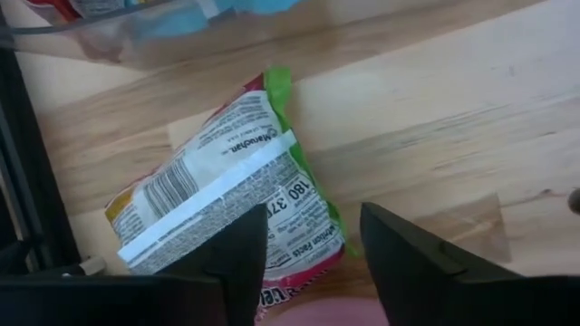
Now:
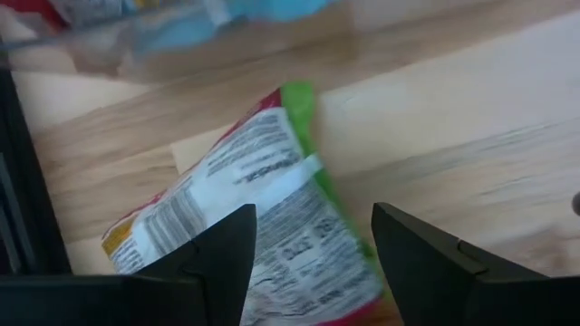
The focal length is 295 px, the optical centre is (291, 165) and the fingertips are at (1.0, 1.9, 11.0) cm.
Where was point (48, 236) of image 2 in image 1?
[53, 209]
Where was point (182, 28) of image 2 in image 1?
[177, 20]
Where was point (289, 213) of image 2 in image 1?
[267, 178]
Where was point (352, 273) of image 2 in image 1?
[320, 229]
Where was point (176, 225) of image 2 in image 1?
[171, 190]
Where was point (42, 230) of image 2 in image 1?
[48, 203]
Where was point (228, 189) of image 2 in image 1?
[216, 159]
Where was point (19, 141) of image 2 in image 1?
[25, 122]
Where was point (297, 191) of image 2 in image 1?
[274, 160]
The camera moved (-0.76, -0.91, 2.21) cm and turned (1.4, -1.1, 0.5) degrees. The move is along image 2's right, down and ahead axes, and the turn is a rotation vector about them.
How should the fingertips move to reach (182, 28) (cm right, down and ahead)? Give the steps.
In image 1: (177, 20)
Lens distortion: small
With the camera's turn undone = (177, 20) rotated by (-1.4, 1.1, -0.5) degrees = (184, 31)
Disparity in y = 31 - 28 = 3 px, too small to triangulate
Depth by eye ≈ 13.4 cm
Right of the camera = (x - centre x) · depth / focal length = (182 - 291) · 13.4 / 295 = -5.0 cm
Down from the camera = (y - centre y) · depth / focal length = (28 - 165) · 13.4 / 295 = -6.2 cm
From the fingertips = (right, down, depth) - fingertips = (-5.0, -6.2, 13.4) - (1.0, 1.9, 11.0) = (-6.0, -8.1, 2.4) cm
Between the fingers? no
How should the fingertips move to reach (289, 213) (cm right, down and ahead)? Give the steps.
In image 1: (267, 178)
Lens distortion: small
With the camera's turn undone = (267, 178) rotated by (-1.4, 1.1, -0.5) degrees = (273, 185)
Disparity in y = 185 - 213 = -28 px
Pixels from centre = 185 - 165 = 20 px
Depth = (focal length · move down - pixels from centre · move ahead) / disparity = (295 · (-0.91) - 20 · 2.21) / (-28) = (-268.45 - 44.2) / (-28) = -312.65 / (-28) = 11.2 cm
Right of the camera = (x - centre x) · depth / focal length = (289 - 291) · 11.2 / 295 = -0.1 cm
Down from the camera = (y - centre y) · depth / focal length = (213 - 165) · 11.2 / 295 = 1.8 cm
From the fingertips = (right, down, depth) - fingertips = (-0.1, 1.8, 11.2) - (1.0, 1.9, 11.0) = (-1.1, -0.1, 0.2) cm
Between the fingers? yes
